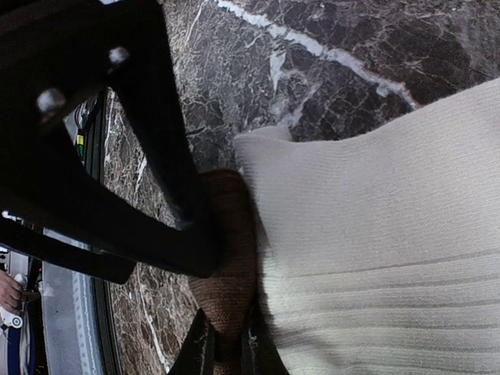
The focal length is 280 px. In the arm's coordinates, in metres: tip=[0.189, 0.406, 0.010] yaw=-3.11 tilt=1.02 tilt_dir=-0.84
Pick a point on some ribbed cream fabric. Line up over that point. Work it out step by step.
Ribbed cream fabric: pixel (379, 249)
Where the gripper would land: (245, 316)
Error right in the picture ≈ 0.052 m
Error up in the picture ≈ 0.024 m
Picture right, in the arm's axes = (cos(yaw), sin(yaw)) = (cos(-3.11), sin(-3.11)) = (-1.000, -0.032)
Picture up, in the arm's axes = (-sin(yaw), cos(yaw)) = (0.032, -1.000)
Move = error right * picture right + error up * picture up = 0.052 * (-1.000, -0.032) + 0.024 * (0.032, -1.000) = (-0.051, -0.026) m
New position = tip + move = (0.189, 0.406) + (-0.051, -0.026) = (0.138, 0.380) m
Distance to move = sqrt((-0.051)^2 + (-0.026)^2) = 0.057 m
Lined up already (within 0.02 m)? 0.057 >= 0.02, so no
